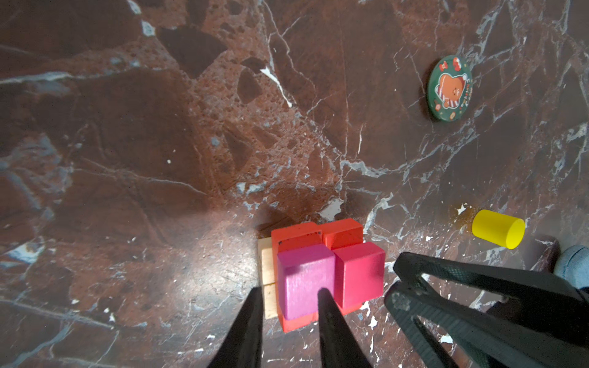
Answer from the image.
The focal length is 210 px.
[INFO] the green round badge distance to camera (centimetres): 17.0
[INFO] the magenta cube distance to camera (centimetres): 11.0
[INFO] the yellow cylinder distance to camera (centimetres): 20.7
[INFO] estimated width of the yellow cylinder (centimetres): 2.9
